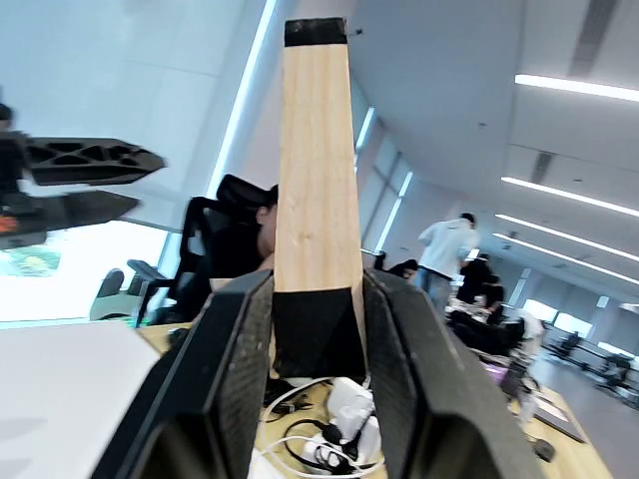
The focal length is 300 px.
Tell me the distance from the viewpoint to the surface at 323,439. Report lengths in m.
I'd say 0.552 metres.
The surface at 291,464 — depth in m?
0.501 metres from the camera.
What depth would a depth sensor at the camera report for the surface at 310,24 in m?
It's about 0.133 metres away.
